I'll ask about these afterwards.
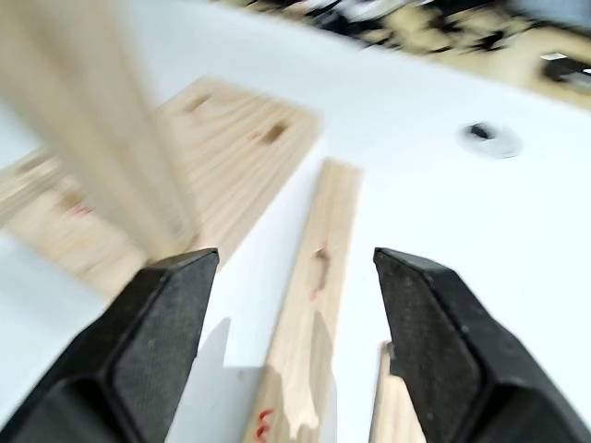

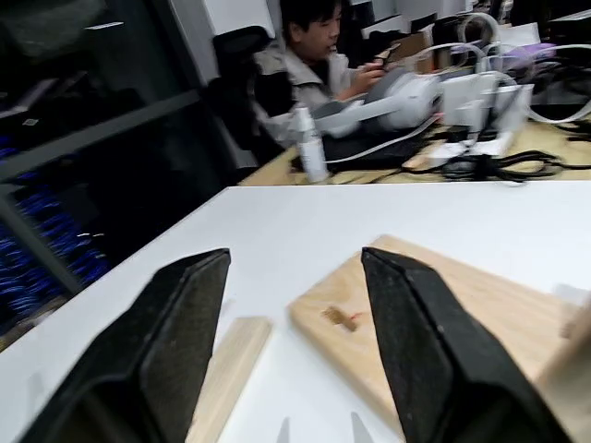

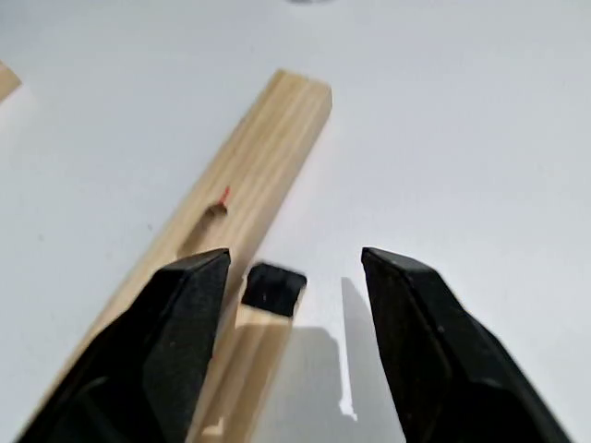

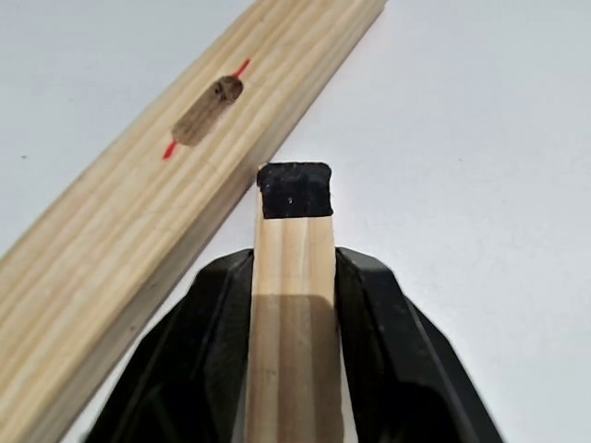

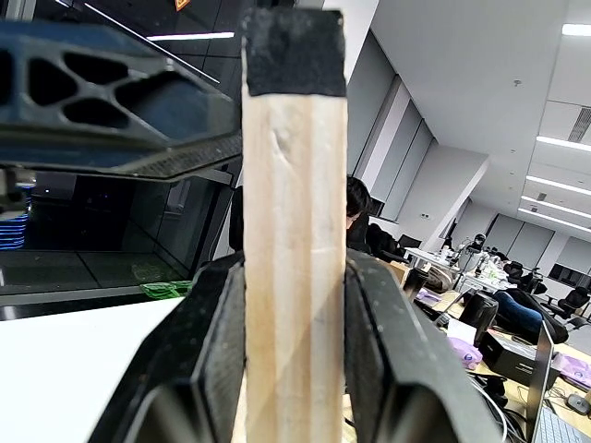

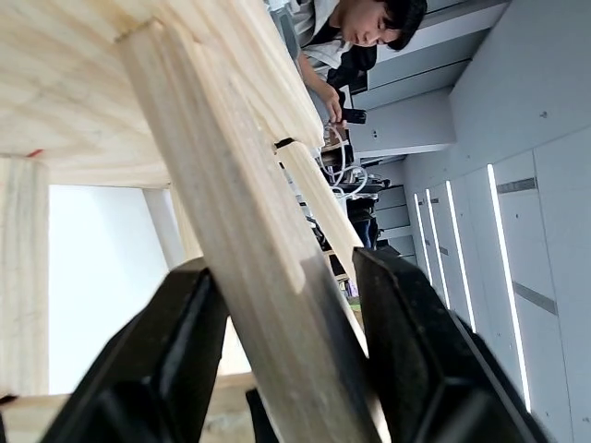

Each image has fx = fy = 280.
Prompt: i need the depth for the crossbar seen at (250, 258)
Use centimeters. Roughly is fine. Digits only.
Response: 7

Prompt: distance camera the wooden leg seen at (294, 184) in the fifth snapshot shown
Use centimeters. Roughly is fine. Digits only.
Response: 7

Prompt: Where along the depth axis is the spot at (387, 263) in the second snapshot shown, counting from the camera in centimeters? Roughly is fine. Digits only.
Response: 8

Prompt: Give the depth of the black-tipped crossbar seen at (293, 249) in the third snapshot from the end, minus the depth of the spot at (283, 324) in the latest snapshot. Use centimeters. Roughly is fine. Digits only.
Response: 2

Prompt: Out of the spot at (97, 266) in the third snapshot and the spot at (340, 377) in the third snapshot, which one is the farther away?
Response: spot at (97, 266) in the third snapshot

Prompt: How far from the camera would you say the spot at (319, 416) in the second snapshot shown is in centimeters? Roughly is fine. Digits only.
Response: 20

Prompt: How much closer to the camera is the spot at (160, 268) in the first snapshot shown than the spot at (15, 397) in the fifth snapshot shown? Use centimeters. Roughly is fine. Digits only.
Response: 25

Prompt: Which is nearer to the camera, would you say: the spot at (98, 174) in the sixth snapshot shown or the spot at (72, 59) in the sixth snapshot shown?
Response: spot at (72, 59) in the sixth snapshot shown

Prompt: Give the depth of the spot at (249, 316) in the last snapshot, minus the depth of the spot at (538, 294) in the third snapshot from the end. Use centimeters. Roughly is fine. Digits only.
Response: -2

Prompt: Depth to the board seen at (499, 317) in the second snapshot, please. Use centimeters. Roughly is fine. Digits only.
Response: 20

